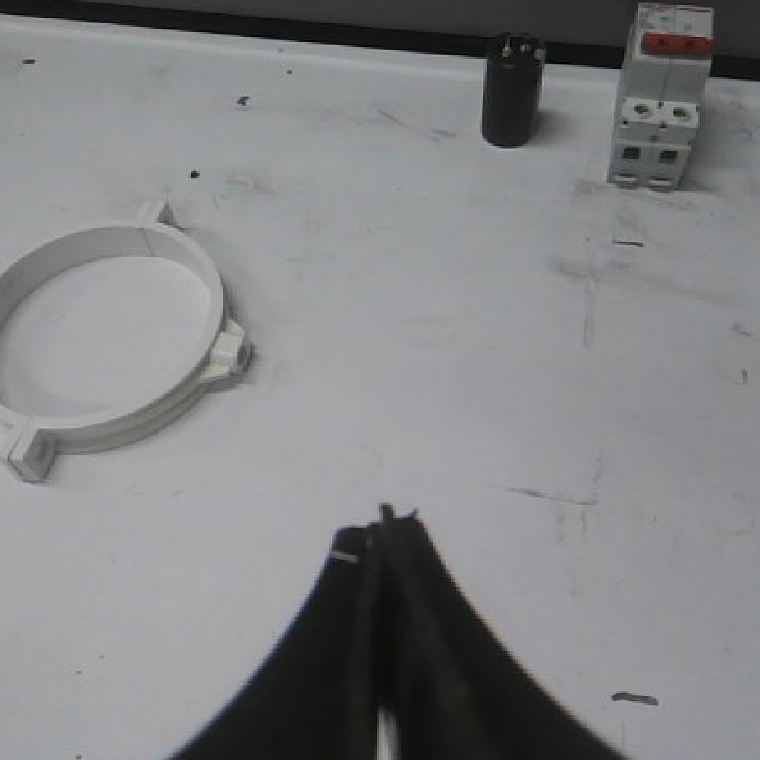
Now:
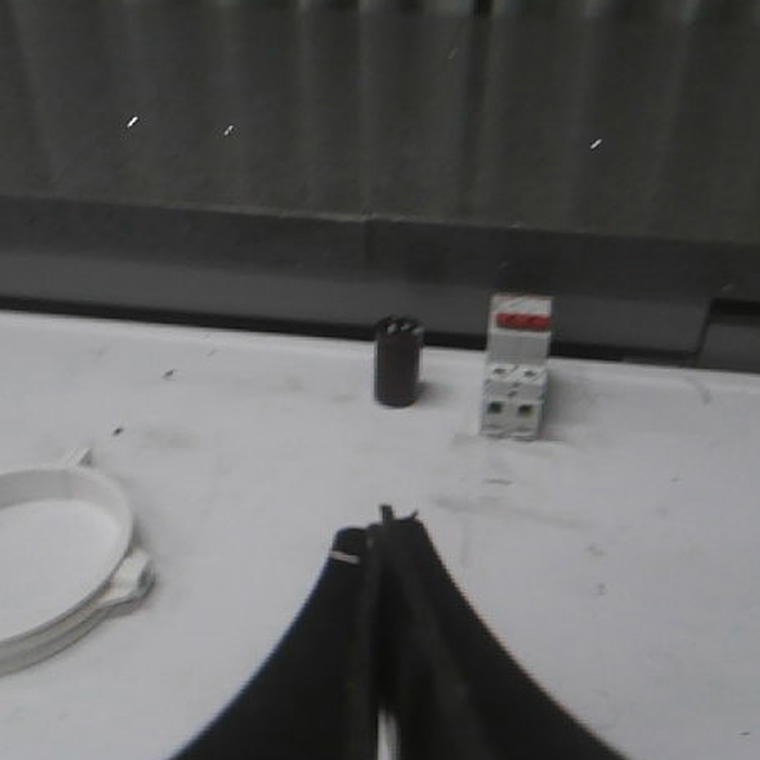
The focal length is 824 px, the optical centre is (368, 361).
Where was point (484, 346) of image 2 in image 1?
[619, 64]
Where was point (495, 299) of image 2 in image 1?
[641, 9]
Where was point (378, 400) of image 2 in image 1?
[487, 137]
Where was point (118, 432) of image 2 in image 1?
[194, 175]
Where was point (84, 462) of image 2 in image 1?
[163, 219]
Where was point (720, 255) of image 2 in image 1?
out of view
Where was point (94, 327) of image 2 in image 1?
[155, 38]
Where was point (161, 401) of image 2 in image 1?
[240, 137]
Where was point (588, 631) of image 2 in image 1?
[724, 423]
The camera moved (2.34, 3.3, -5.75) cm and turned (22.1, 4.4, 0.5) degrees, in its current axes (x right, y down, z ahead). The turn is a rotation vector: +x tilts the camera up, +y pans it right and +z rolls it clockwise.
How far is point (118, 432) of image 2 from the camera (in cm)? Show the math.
Match in image 1: (194, 175)
Lens distortion: small
Corrected for the turn = (194, 175) rotated by (-22.1, -4.4, -0.5) degrees = (128, 499)
Disparity in y = 499 - 432 = 67 px
Pixels from centre = 499 - 361 = 138 px
Depth = (focal length * move down - pixels from centre * move ahead) / disparity = (824 * 3.3 - 138 * (-5.75)) / 67 = (2719.2 - (-793.5)) / 67 = 3512.7 / 67 = 52.4 cm
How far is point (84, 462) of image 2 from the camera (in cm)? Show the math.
Match in image 1: (163, 219)
Lens distortion: small
Corrected for the turn = (163, 219) rotated by (-22.1, -4.4, -0.5) degrees = (92, 544)
Disparity in y = 544 - 462 = 82 px
Pixels from centre = 544 - 361 = 183 px
Depth = (focal length * move down - pixels from centre * move ahead) / disparity = (824 * 3.3 - 183 * (-5.75)) / 82 = (2719.2 - (-1052.25)) / 82 = 3771.45 / 82 = 46.0 cm
